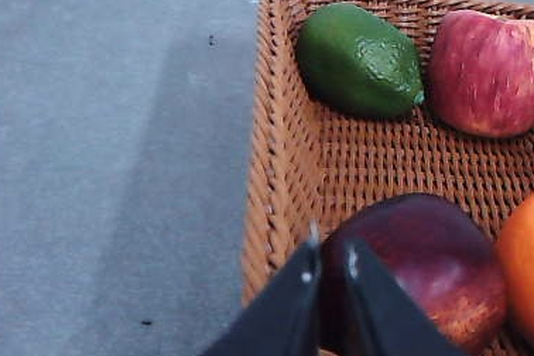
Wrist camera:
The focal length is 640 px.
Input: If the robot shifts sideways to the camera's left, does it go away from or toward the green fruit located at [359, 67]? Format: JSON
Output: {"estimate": "away from"}
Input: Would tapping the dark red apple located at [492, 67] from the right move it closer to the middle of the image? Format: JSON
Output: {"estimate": "yes"}
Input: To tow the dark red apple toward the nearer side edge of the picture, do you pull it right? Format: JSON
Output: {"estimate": "yes"}
